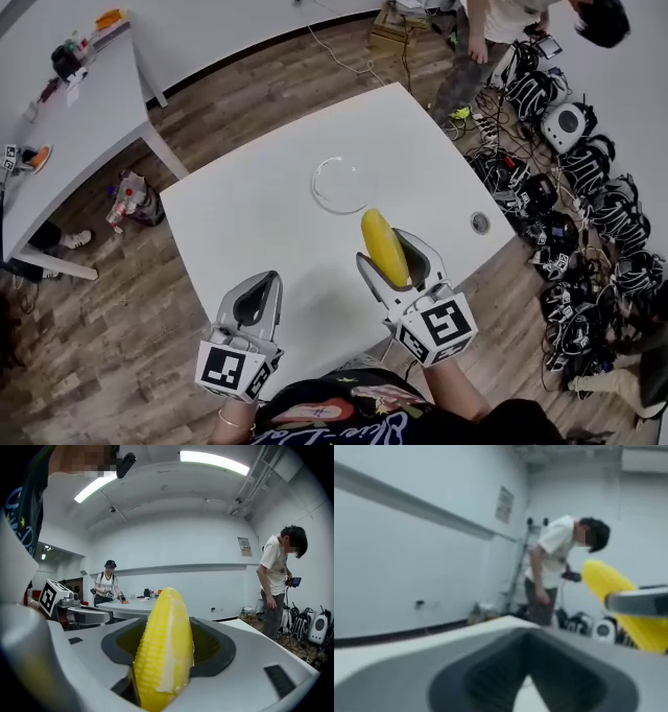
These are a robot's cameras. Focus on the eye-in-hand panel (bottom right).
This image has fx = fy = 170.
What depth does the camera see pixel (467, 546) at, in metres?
It's 2.418m away.
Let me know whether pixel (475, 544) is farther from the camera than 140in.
No.
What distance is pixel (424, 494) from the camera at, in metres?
Around 1.604m.
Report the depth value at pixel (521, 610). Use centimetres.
Somewhere near 319.2cm.
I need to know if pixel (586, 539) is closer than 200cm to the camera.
Yes.
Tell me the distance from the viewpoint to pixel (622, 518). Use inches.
It's roughly 90.6in from the lens.
